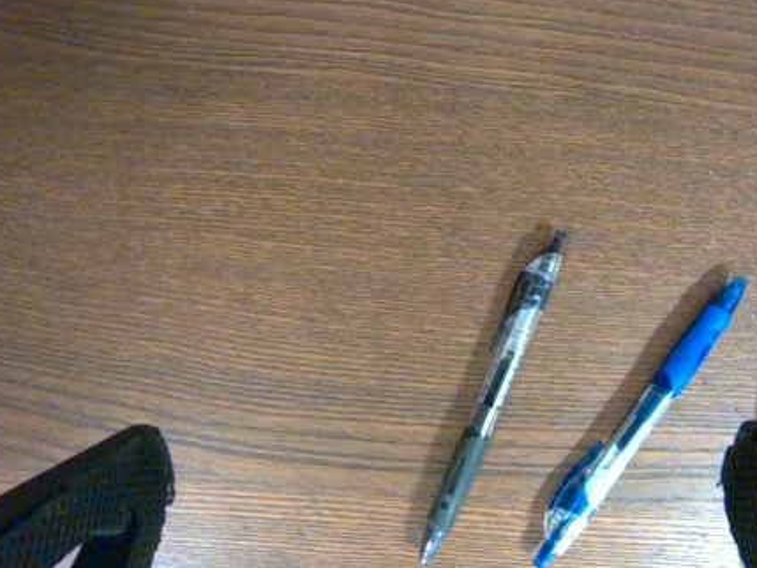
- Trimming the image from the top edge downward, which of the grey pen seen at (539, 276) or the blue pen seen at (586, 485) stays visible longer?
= the blue pen
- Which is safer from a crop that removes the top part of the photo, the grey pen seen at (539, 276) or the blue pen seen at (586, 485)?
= the blue pen
